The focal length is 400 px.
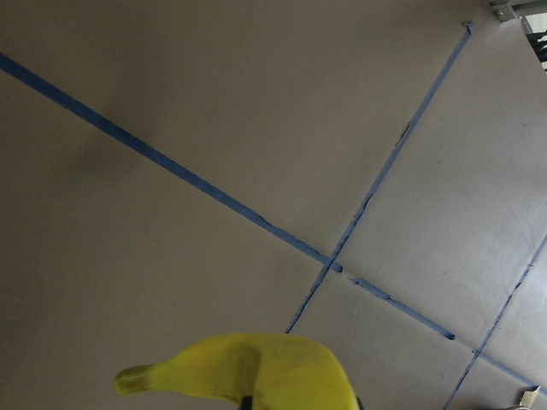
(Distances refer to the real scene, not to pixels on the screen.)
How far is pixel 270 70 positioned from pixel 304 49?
0.139 ft

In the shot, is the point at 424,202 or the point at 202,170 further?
the point at 424,202

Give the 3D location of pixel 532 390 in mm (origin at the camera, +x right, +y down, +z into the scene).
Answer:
(533, 379, 814)

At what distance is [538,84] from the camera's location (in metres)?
0.571

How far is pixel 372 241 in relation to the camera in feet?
1.631

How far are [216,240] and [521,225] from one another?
0.521 m

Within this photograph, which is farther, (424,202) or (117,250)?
(424,202)

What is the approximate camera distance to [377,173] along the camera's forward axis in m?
0.472

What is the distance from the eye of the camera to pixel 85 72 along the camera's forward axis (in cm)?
30.8

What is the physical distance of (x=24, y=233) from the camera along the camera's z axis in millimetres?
317

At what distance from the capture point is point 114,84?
0.319m

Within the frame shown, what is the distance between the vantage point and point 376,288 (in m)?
0.522

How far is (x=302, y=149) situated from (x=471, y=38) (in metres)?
0.267

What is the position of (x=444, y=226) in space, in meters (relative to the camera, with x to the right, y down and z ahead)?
(0.238, 0.027, 0.554)

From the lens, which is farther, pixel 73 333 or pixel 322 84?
pixel 322 84

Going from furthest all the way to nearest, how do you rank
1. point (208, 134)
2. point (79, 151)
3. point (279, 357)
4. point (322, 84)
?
point (322, 84) → point (208, 134) → point (79, 151) → point (279, 357)

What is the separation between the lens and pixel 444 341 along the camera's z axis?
24.62 inches

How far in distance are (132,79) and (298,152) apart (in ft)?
0.573

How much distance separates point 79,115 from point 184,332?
23.0 cm

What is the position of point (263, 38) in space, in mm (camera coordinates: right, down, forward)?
(-9, -156, 367)

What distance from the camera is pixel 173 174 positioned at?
0.361 meters

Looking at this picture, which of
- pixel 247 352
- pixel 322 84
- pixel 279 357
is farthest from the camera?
pixel 322 84

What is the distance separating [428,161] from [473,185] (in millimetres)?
104
